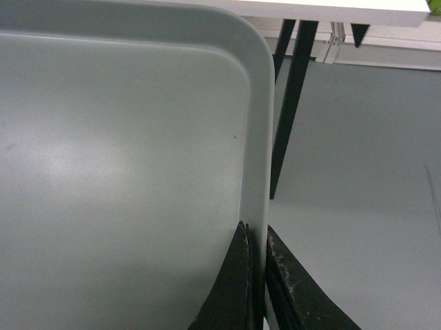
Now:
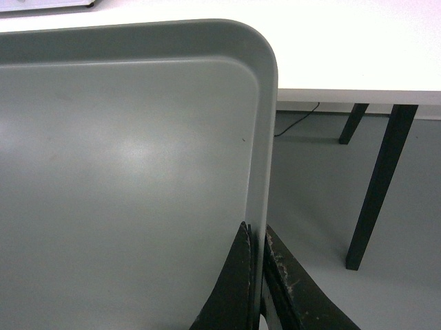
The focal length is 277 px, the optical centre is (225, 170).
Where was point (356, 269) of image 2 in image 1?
[272, 196]
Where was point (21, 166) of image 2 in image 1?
out of view
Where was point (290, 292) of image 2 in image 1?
on the gripper
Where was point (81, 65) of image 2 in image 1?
out of view
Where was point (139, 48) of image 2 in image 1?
out of view
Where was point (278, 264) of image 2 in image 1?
on the gripper
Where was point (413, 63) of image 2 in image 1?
out of view
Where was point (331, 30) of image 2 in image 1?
out of view
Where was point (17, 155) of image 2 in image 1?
out of view
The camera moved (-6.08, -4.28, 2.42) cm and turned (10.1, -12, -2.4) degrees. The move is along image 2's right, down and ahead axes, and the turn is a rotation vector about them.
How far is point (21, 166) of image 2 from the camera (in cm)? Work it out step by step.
Match in image 1: out of view, so can't triangulate
Depth ≈ 13.5 cm
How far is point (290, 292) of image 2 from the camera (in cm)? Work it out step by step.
Match in image 1: it moves with the camera, so can't triangulate
Depth ≈ 6.7 cm
